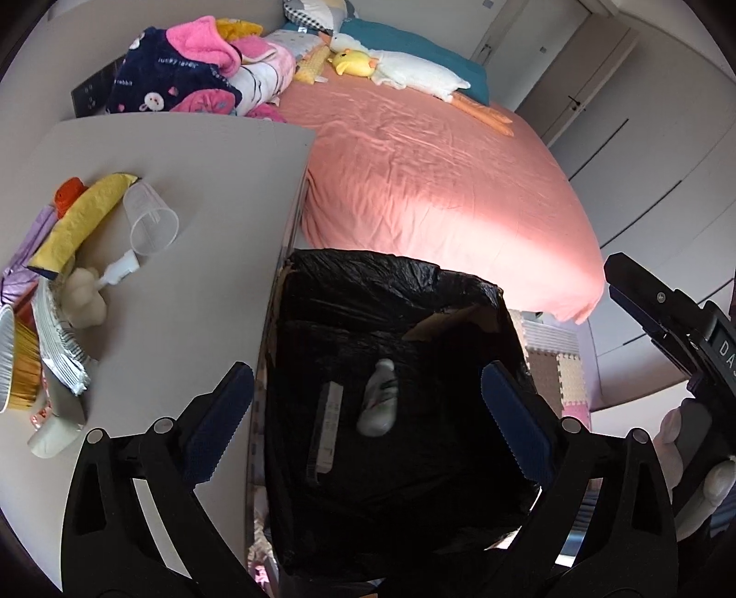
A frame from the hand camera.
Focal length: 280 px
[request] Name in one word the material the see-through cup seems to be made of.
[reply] Plastic
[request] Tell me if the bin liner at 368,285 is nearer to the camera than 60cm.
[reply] yes
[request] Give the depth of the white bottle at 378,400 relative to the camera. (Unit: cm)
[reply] 42.9cm
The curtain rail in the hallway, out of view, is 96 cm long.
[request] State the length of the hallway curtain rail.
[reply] 96 cm
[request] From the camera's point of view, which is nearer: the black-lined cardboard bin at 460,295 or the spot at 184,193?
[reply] the spot at 184,193
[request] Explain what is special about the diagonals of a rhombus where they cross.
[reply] They bisect each other at right angles.
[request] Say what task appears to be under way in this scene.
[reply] Clearing rubbish off a table
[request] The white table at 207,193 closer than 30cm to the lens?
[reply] yes
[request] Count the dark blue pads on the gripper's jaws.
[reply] Two pads
